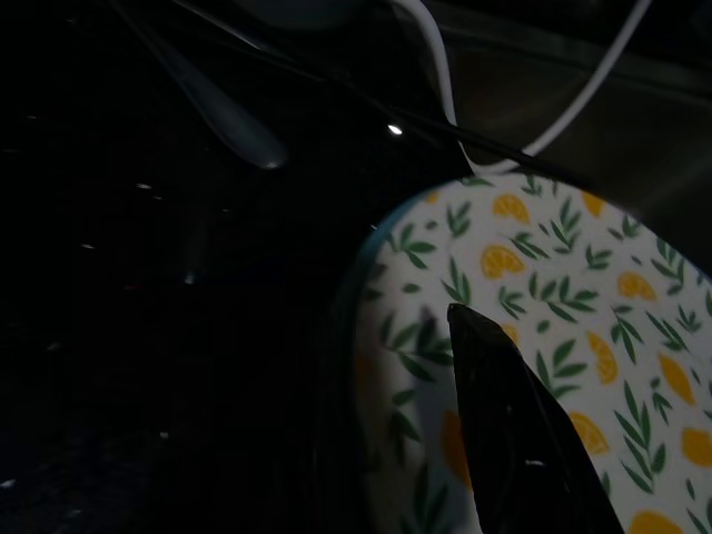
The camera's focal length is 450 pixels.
pixel (218, 39) camera range: 0.189 metres
pixel (474, 235) depth estimate: 0.164 metres
depth of pixel (451, 284): 0.150 metres
pixel (218, 39) distance from pixel (474, 235): 0.137 metres
d_depth(pixel (437, 104), pixel (523, 329)): 0.094 metres
pixel (698, 289) depth estimate: 0.199 metres
pixel (396, 429) / pixel (523, 329) distance: 0.065 metres
camera depth of pixel (396, 429): 0.116 metres
